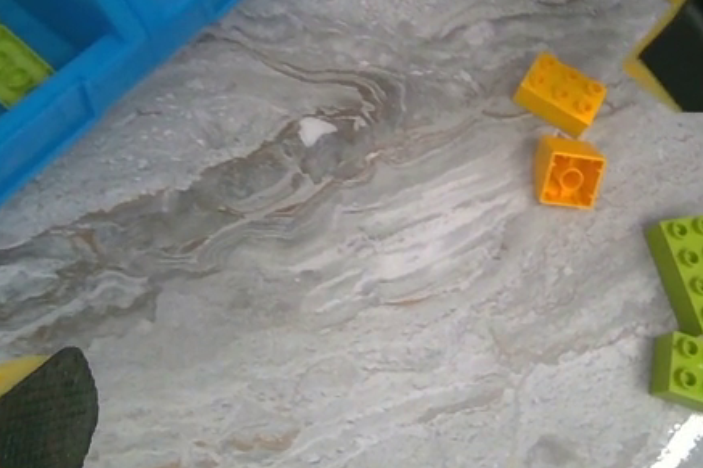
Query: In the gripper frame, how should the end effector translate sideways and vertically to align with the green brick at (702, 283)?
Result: Aligning the claw with the green brick at (702, 283) in the tool frame takes 0.168m to the right and 0.139m down.
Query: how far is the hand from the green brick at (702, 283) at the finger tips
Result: The fingertips are 0.304m from the green brick at (702, 283).
